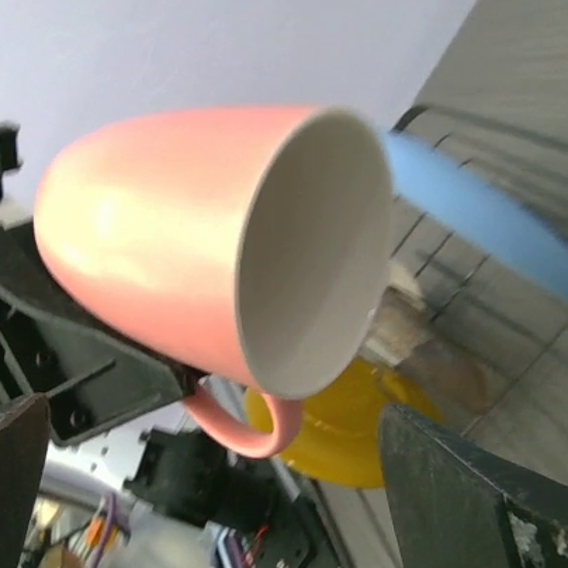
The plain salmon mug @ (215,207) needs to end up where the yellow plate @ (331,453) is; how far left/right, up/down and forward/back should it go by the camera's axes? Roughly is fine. right 3 inches, down 4 inches, forward 10 inches
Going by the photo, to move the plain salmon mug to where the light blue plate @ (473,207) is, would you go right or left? right
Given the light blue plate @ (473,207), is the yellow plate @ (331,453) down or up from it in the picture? down
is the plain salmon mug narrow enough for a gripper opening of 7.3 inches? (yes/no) yes
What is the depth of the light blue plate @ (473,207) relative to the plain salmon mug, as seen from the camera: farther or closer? farther
